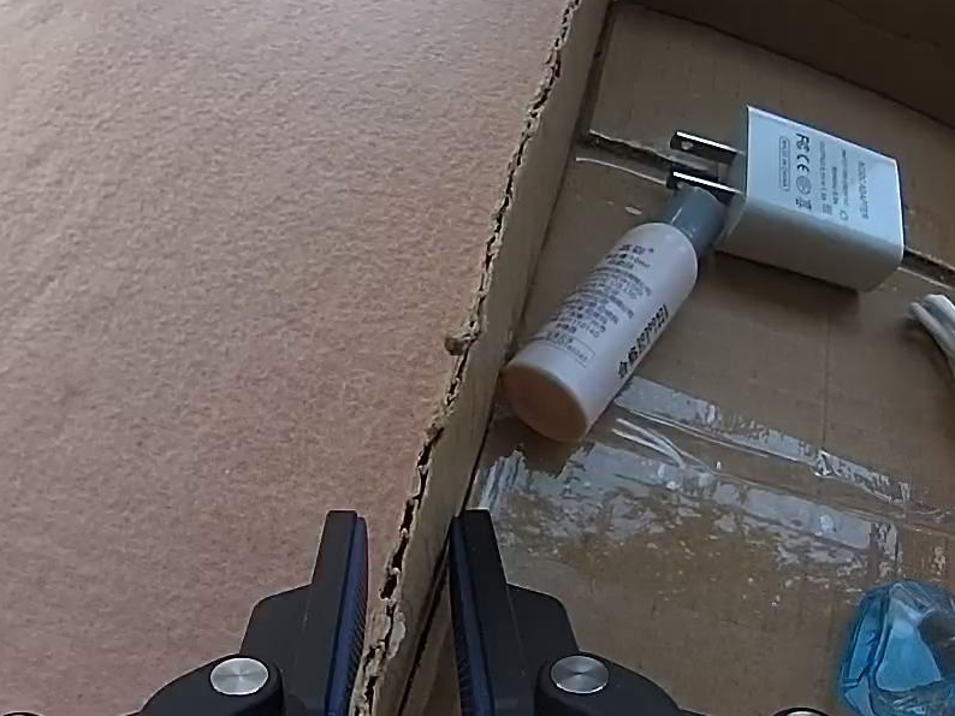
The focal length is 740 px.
If you stood in front of the camera looking at it, would the cardboard box at column 793, row 456 be on your right?
Answer: no
A pointer held at the white charger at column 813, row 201 should indicate the small white bottle at column 592, row 342. Which way in the image does it aim horizontally, right or left?
Answer: left
In a NumPy image array indexed as img[row, col] with row 0 at the top, is the row index of the small white bottle at column 592, row 342 larger than that of the white charger?
Answer: yes
If y increases upward from the bottom of the image, is the y of the small white bottle at column 592, row 342 minus the y of the white charger negative or positive?
Answer: negative
Sweeping a sheet leftward across the whole view, which ends up covered first: the small white bottle at column 592, row 342 or the white charger?
Answer: the white charger
